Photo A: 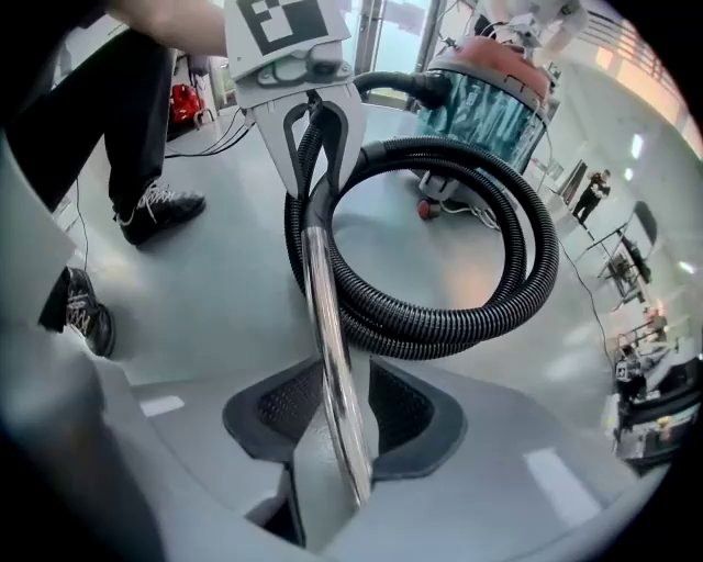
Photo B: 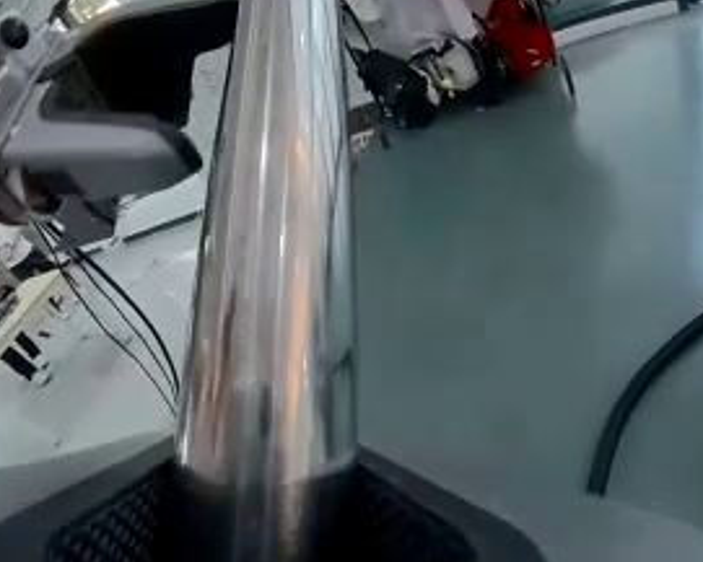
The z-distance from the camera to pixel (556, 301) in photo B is 1.074 m.
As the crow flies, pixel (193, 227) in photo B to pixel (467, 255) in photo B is 3.223 m.
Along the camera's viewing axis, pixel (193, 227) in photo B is 3.818 m out.
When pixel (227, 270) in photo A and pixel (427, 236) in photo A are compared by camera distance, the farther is pixel (427, 236) in photo A.
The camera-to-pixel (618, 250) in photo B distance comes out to 1.078 m.
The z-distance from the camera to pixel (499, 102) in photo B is 1.983 m.
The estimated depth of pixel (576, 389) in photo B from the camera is 0.887 m.
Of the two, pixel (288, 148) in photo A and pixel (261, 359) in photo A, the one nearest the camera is pixel (288, 148) in photo A.
